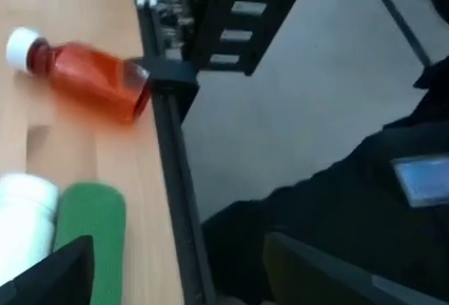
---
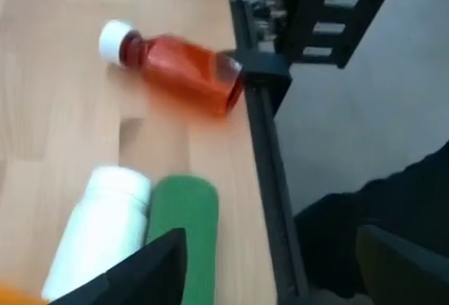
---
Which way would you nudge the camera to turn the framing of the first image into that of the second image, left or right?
Left
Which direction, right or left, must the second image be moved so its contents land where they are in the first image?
Left
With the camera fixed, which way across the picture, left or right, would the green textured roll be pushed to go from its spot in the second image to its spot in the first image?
Left
